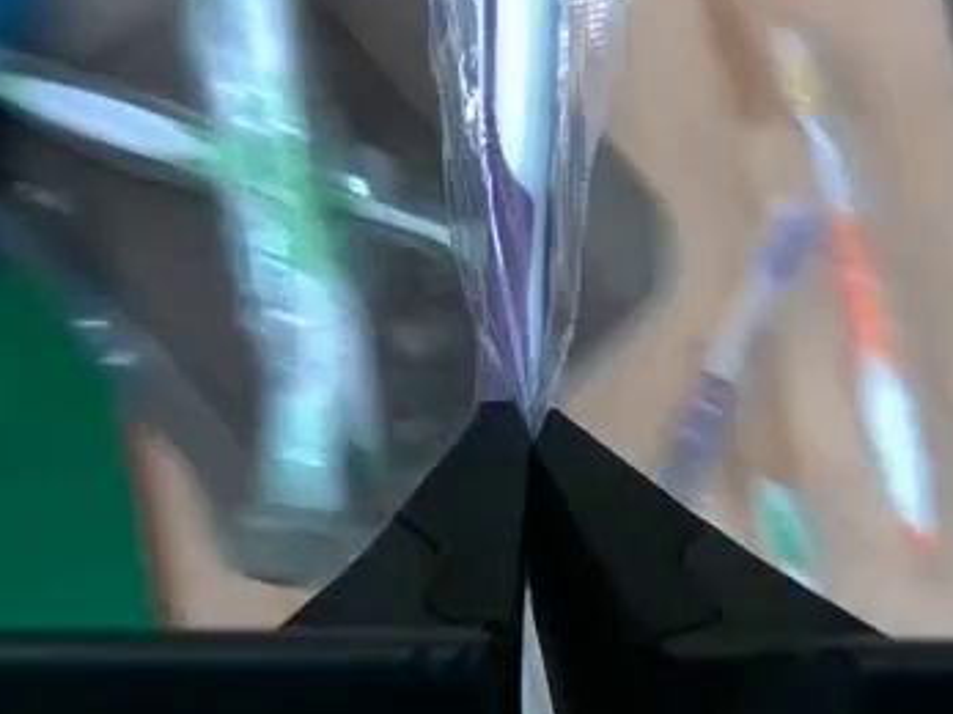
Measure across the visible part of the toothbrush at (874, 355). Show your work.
Real span: about 18.8 cm
Edges: (794, 34), (923, 548)
Span in the image = sqrt((923 - 794)^2 + (548 - 34)^2) = 530 px
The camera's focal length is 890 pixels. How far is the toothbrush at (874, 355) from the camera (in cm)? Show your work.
Depth = focal length * real span / span in the image = 890 * 18.8 / 530 = 31.6 cm
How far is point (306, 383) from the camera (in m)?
0.247
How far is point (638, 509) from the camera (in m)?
0.078
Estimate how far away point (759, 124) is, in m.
0.320
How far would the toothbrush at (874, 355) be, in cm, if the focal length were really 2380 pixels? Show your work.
Depth = focal length * real span / span in the image = 2380 * 18.8 / 530 = 84.4 cm
